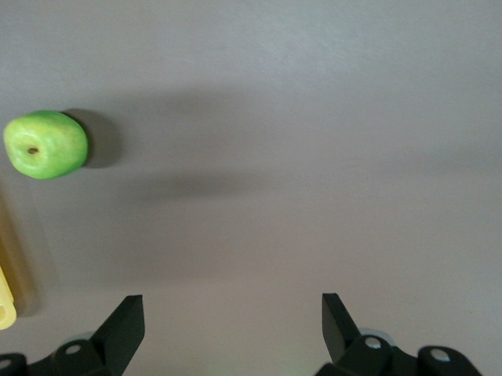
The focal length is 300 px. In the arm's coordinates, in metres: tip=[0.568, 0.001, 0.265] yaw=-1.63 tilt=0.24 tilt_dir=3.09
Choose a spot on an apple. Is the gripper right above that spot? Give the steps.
Apple: pixel (45, 142)
Going straight down, the gripper lands at: (242, 164)
Error right in the picture ≈ -0.215 m
Error up in the picture ≈ 0.047 m
Picture right, in the arm's axes = (cos(yaw), sin(yaw)) = (cos(-1.63), sin(-1.63)) = (-0.059, -0.998)
Picture up, in the arm's axes = (-sin(yaw), cos(yaw)) = (0.998, -0.059)
Move = error right * picture right + error up * picture up = -0.215 * (-0.059, -0.998) + 0.047 * (0.998, -0.059) = (0.060, 0.212) m
Target = tip + move = (0.568, 0.001) + (0.060, 0.212) = (0.628, 0.213) m
Distance to move = sqrt(0.060^2 + 0.212^2) = 0.220 m
Lined up (within 0.02 m)? 0.220 >= 0.02, so no
